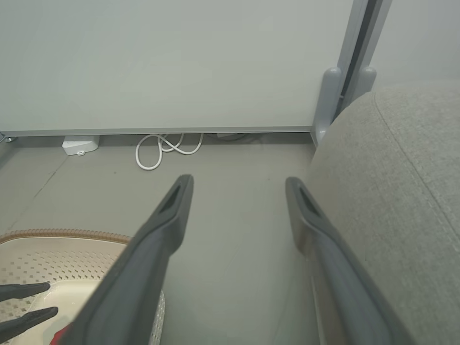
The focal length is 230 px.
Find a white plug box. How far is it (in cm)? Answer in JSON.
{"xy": [79, 144], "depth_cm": 68.6}
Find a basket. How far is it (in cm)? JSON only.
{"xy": [46, 234], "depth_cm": 33.8}
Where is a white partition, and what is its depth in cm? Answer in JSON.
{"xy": [151, 62], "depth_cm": 51.8}
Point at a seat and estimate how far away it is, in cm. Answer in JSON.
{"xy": [438, 191], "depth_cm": 15.8}
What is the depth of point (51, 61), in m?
0.52
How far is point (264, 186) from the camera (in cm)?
60.2
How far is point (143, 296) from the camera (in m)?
0.06
